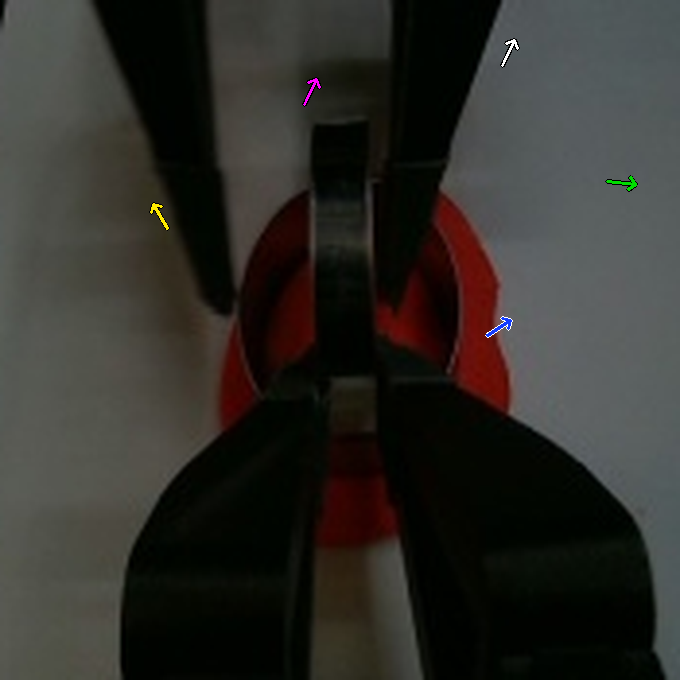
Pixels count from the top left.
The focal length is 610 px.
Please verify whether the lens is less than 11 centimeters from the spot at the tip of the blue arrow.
no
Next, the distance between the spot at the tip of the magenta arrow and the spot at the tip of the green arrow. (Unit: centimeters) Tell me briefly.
Straight line: 11.2 centimeters.
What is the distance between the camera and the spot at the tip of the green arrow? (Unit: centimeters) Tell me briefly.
20.3 centimeters.
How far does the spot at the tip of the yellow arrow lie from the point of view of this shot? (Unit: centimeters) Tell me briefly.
About 20.9 centimeters from the camera.
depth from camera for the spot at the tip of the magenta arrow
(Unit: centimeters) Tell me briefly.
Looks like 22.0 centimeters.
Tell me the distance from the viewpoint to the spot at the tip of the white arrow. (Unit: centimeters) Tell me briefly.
22.2 centimeters.
